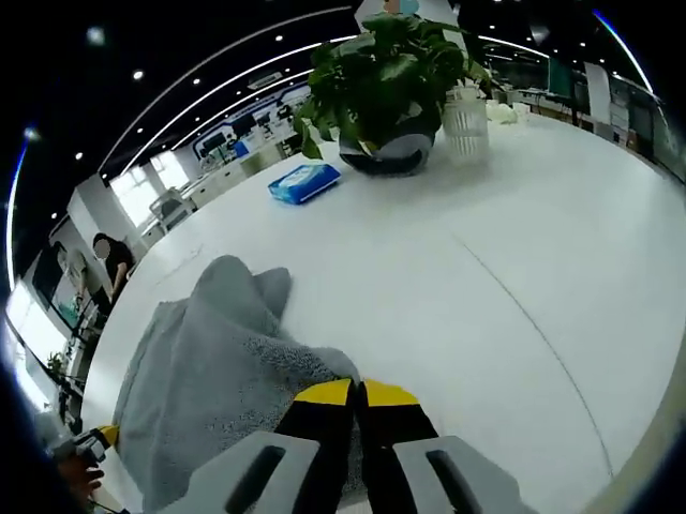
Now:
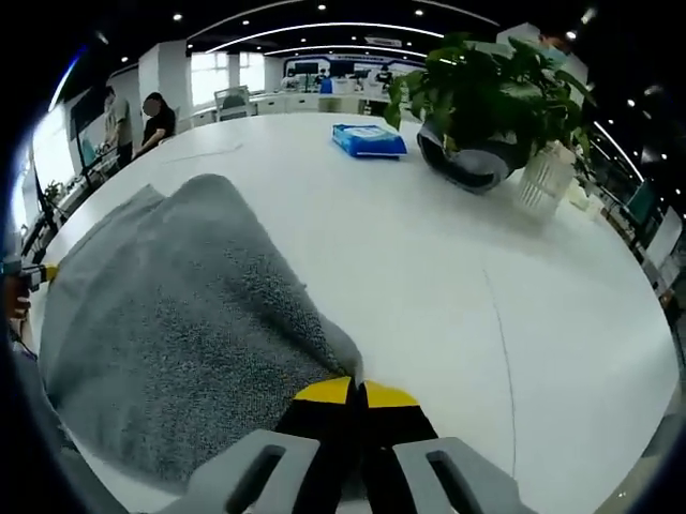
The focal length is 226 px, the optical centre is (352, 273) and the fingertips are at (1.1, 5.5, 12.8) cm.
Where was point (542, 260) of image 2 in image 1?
[505, 194]
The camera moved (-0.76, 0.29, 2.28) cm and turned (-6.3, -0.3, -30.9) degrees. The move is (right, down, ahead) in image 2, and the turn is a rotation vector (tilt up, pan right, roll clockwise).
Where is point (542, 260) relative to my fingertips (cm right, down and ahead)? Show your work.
Same point in image 1: (505, 194)
Lens distortion: too large to triangulate
Depth ≈ 22.0 cm
Right of the camera ≈ 25.1 cm
Down from the camera ≈ -1.7 cm
From the fingertips = (right, down, depth) − fingertips = (25.1, -1.7, 22.0) − (1.1, 5.5, 12.8) = (24.0, -7.2, 9.2) cm
Between the fingers? no
